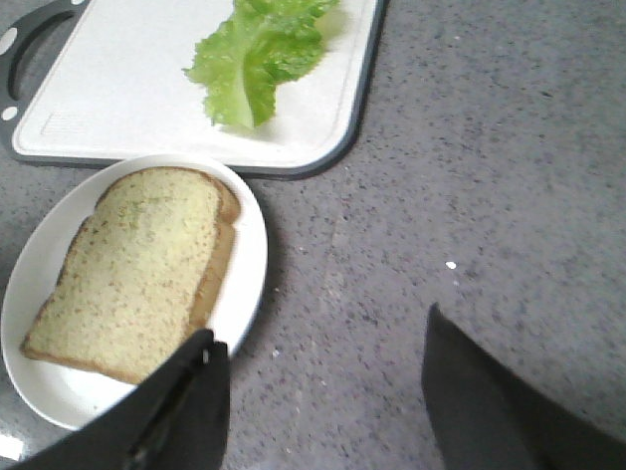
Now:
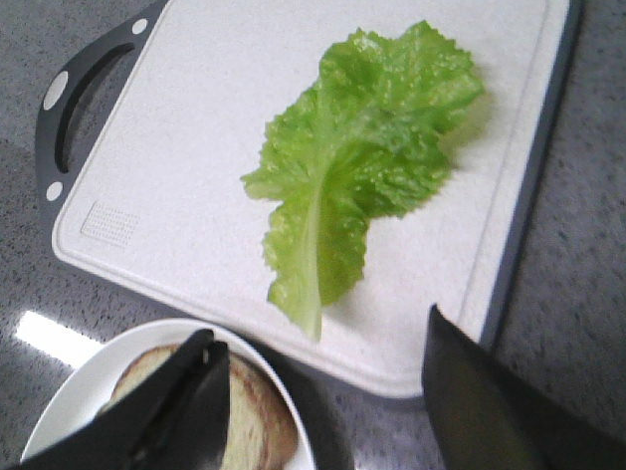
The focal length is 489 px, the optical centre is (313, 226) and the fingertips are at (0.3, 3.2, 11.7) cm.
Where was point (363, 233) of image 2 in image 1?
[273, 91]
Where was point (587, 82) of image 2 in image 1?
[397, 5]
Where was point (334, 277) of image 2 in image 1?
[256, 110]
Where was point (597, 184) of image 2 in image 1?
[405, 51]
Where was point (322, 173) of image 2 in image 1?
[242, 55]
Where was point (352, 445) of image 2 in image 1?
[277, 203]
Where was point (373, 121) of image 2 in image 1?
[274, 21]
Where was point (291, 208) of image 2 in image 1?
[221, 79]
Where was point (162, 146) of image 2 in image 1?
[109, 70]
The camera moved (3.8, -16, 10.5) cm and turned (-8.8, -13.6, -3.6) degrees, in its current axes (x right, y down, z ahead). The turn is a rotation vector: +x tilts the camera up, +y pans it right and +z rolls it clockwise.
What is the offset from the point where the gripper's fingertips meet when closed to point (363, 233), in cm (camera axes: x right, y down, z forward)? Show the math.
Same point in image 1: (273, 91)
Lens distortion: small
Corrected for the turn = (273, 91) rotated by (8.8, 13.6, 3.6) degrees = (403, 5)
Parallax in y = 5 − 233 = -228 px
Pixels from centre = 5 − 226 = -221 px
Depth = (focal length × move down − pixels from centre × move ahead) ÷ parallax = (489 × (-16) − (-221) × 10.5) ÷ (-228) = (-7824 − (-2320.5)) ÷ (-228) = -5503.5 ÷ (-228) = 24.1 cm
Right of the camera = (x − centre x) × depth ÷ focal length = (363 − 313) × 24.1 ÷ 489 = 2.5 cm
Down from the camera = (y − centre y) × depth ÷ focal length = (233 − 226) × 24.1 ÷ 489 = 0.3 cm
Offset = (right, down, depth) − fingertips = (2.5, 0.3, 24.1) − (0.3, 3.2, 11.7) = (2.2, -2.9, 12.4) cm
Would closing now pinch that exact spot? no
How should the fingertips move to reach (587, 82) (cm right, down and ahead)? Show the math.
Same point in image 1: (397, 5)
Lens distortion: small
Corrected for the turn = (397, 5) rotated by (8.8, 13.6, 3.6) degrees = (558, -106)
Parallax in y = -106 − 82 = -188 px
Pixels from centre = -106 − 226 = -332 px
Depth = (focal length × move down − pixels from centre × move ahead) ÷ parallax = (489 × (-16) − (-332) × 10.5) ÷ (-188) = (-7824 − (-3486)) ÷ (-188) = -4338 ÷ (-188) = 23.1 cm
Right of the camera = (x − centre x) × depth ÷ focal length = (587 − 313) × 23.1 ÷ 489 = 12.9 cm
Down from the camera = (y − centre y) × depth ÷ focal length = (82 − 226) × 23.1 ÷ 489 = -6.8 cm
Offset = (right, down, depth) − fingertips = (12.9, -6.8, 23.1) − (0.3, 3.2, 11.7) = (12.6, -10.0, 11.4) cm
Would closing now pinch that exact spot? no
